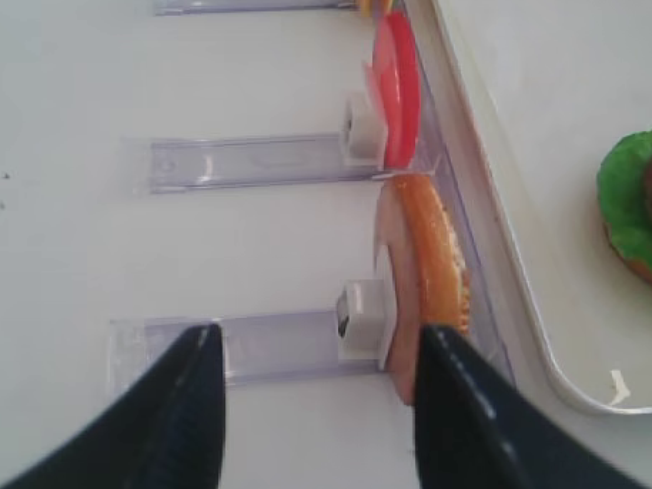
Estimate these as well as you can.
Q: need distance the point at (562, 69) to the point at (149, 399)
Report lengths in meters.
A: about 0.425 metres
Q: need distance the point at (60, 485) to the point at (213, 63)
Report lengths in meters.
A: about 0.395 metres
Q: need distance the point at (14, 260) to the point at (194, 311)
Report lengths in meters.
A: about 0.097 metres
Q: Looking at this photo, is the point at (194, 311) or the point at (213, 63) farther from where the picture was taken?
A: the point at (213, 63)
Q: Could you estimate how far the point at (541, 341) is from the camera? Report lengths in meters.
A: about 0.337 metres
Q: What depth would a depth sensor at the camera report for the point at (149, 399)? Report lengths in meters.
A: about 0.090 metres
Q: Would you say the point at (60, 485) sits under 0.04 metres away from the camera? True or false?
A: false
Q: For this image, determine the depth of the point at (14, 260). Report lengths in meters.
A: about 0.355 metres
